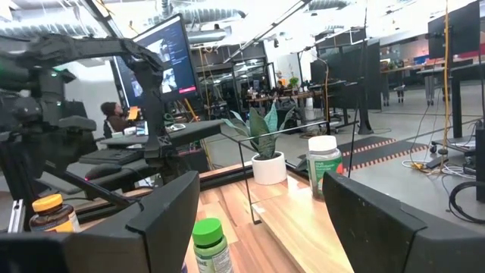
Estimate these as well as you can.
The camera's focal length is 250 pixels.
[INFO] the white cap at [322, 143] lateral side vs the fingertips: right
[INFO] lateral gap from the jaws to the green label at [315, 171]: right: 12.7 centimeters
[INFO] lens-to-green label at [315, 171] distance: 46.0 centimeters
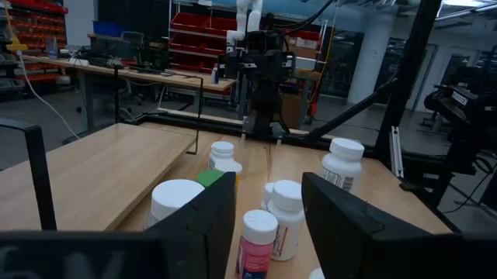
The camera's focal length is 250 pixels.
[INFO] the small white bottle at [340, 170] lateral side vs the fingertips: right
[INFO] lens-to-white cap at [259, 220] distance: 27.6 centimeters
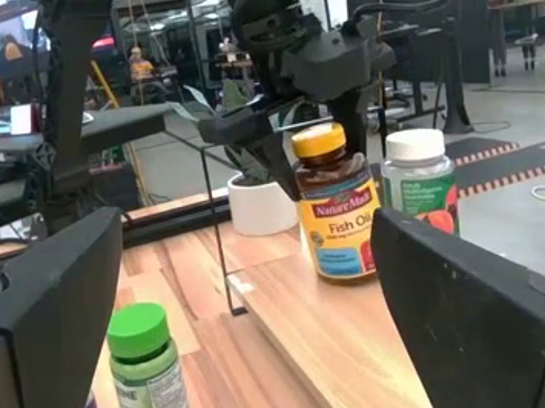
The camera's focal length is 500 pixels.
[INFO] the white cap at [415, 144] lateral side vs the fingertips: right
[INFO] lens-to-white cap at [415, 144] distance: 43.9 centimeters
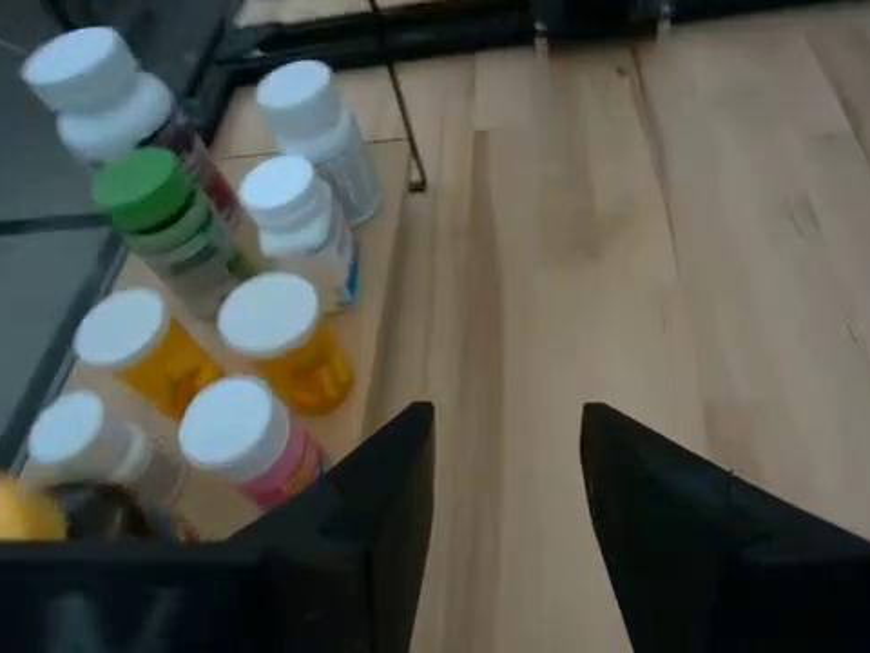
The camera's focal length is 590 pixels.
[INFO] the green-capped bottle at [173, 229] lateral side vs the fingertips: left
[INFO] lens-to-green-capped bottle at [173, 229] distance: 30.4 centimeters
